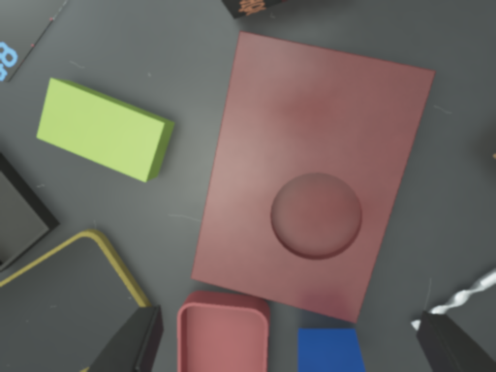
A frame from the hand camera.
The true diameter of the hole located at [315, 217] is 4.4 cm.
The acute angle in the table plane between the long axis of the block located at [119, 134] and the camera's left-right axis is 21°.
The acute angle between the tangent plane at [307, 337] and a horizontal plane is 90°.
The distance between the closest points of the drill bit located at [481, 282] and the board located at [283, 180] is 2.8 cm.
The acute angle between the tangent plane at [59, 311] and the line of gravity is 90°.
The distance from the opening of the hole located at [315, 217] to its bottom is 0.7 cm.
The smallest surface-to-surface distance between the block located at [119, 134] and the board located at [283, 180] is 2.5 cm.
